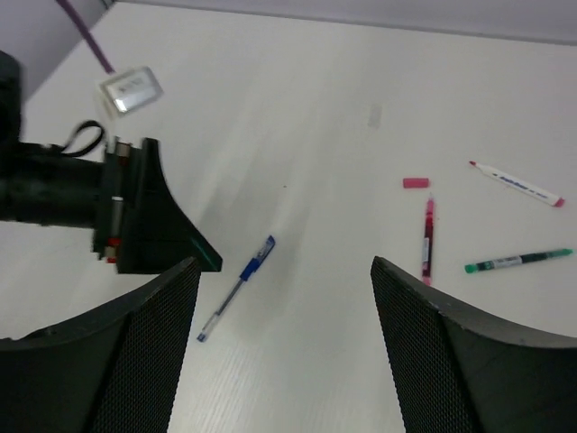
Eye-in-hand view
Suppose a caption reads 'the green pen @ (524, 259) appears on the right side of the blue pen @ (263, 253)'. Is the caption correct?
yes

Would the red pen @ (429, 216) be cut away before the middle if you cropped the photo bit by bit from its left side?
no

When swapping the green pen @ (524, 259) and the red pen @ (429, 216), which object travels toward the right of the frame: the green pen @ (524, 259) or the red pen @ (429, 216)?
the red pen

